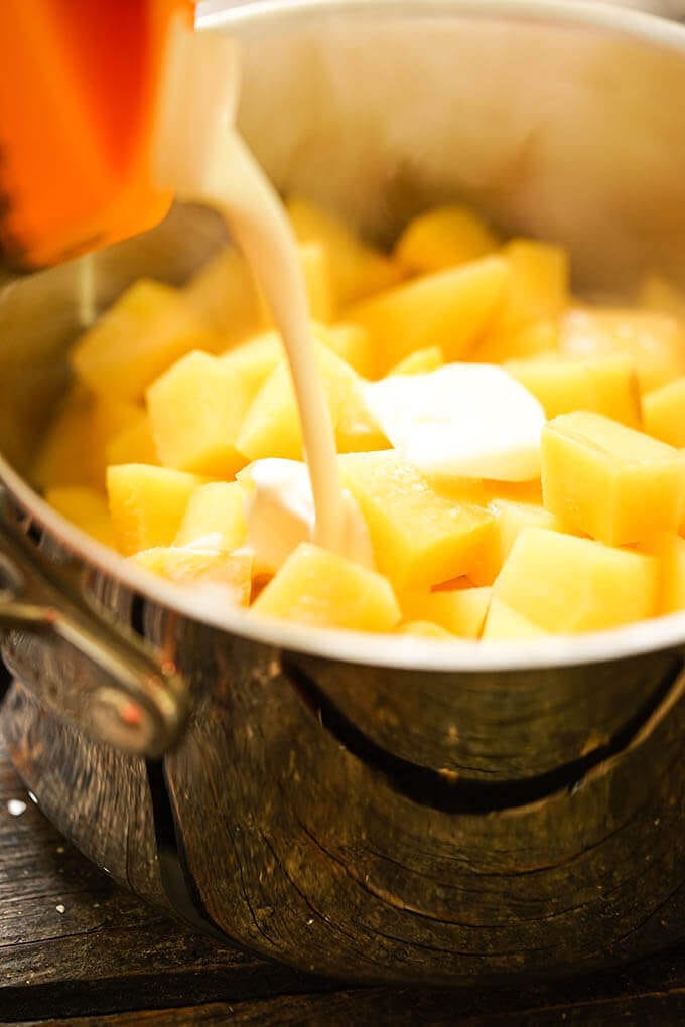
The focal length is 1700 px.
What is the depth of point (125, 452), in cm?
41.3
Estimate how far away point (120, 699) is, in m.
0.29
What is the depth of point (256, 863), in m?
0.32
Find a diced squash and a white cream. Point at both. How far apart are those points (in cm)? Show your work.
Diced squash: at (576, 583), depth: about 33.9 cm
White cream: at (460, 421), depth: about 39.3 cm
Offset in the image plane: about 4.0 cm
Depth offset = 39.3 - 33.9 = 5.4 cm
Straight-line distance = sqrt(offset in the image plane^2 + depth offset^2) = sqrt(4.0^2 + 5.4^2) = 6.7 cm
